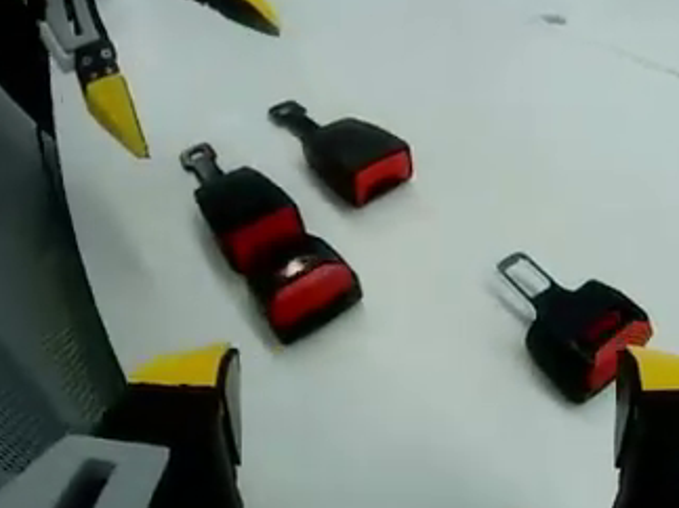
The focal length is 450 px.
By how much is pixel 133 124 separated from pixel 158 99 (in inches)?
9.30

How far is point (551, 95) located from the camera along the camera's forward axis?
0.39 m

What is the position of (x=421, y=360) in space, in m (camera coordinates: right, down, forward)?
(0.041, 0.056, 0.224)

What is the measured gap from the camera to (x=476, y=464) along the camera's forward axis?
0.18m

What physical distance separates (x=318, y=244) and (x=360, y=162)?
0.07 m

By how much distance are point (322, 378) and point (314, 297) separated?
0.04 metres

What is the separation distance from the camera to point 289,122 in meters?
0.37

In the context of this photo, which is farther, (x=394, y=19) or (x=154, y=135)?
(x=394, y=19)

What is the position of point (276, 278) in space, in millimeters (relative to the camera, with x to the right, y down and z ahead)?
(-33, 13, 233)

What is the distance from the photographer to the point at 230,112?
1.326 ft

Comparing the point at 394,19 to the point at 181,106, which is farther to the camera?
the point at 394,19

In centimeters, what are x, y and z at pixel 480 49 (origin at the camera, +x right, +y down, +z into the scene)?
(16.0, -23.4, 45.5)

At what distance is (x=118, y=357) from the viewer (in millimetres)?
236

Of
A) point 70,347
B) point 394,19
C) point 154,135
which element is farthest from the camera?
point 394,19

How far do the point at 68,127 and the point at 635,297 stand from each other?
539 mm

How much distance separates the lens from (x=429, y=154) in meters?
0.34

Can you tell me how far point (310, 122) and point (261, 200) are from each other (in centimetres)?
12.3

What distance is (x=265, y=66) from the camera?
0.47 metres

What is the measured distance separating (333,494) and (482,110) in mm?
340

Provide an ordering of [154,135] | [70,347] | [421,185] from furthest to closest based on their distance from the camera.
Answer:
[154,135] → [421,185] → [70,347]

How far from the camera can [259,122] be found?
0.39 m

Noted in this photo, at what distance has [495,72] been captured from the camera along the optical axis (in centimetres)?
42.0

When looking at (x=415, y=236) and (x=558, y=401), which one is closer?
(x=558, y=401)
